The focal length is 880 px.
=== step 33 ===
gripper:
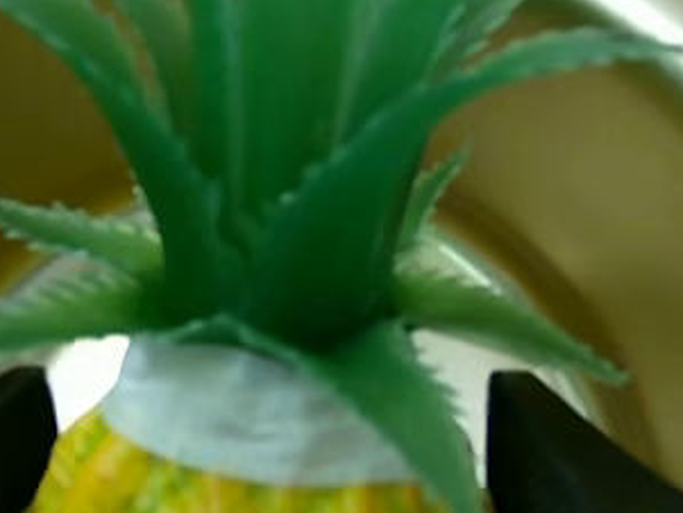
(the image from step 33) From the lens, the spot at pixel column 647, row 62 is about 10.4 centimetres away.
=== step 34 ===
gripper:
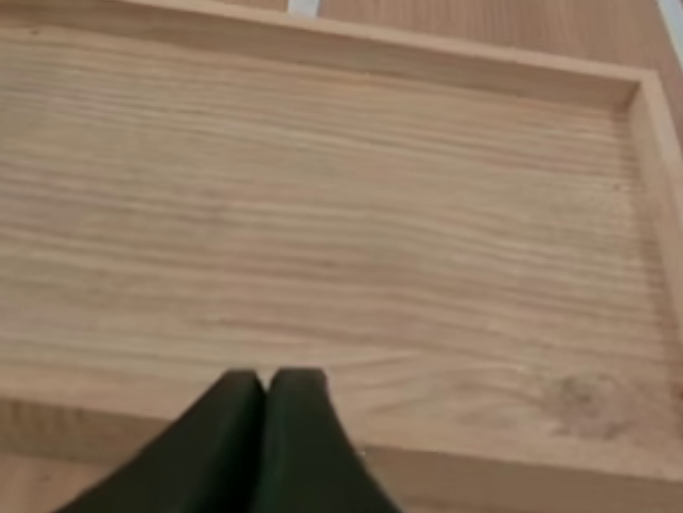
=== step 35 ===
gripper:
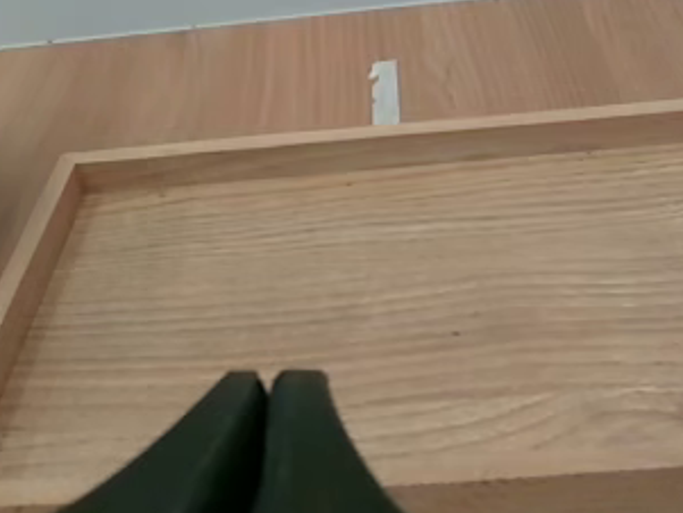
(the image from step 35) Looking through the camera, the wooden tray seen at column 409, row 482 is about 22.2 centimetres away.
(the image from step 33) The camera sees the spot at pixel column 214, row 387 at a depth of 8.6 centimetres.
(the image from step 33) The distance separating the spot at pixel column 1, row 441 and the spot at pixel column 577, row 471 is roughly 6.4 centimetres.
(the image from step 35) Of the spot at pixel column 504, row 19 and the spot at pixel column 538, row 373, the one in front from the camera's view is the spot at pixel column 538, row 373.
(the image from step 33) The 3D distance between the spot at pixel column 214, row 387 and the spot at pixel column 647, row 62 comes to 6.4 centimetres.
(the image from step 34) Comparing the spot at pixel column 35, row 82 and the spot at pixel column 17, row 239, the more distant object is the spot at pixel column 35, row 82.
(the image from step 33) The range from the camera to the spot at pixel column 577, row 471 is 8.7 centimetres.
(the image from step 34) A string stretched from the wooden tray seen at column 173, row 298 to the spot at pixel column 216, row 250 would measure 2.0 centimetres.
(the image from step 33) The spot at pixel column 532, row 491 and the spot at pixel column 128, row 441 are 4.2 centimetres apart.
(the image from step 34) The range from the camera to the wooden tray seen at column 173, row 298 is 23.6 centimetres.
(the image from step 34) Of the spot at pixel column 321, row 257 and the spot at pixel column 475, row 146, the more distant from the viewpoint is the spot at pixel column 475, row 146.
